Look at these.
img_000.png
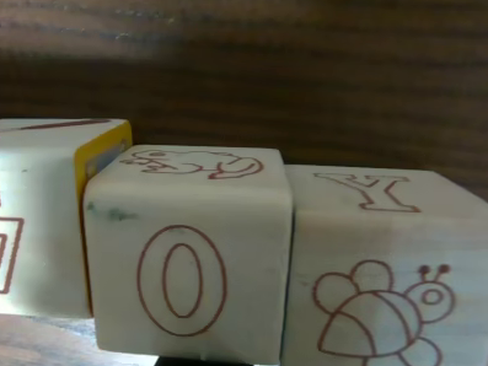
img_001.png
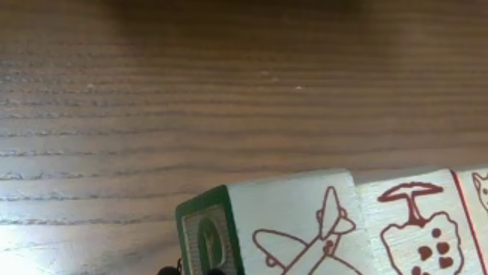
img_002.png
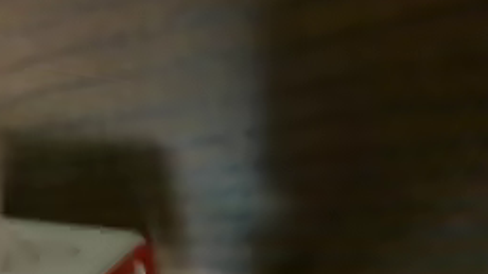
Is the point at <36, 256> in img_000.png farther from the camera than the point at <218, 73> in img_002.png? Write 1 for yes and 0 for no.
0
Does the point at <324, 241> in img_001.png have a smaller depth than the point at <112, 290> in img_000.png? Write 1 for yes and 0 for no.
0
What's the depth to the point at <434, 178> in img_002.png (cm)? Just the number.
7.6
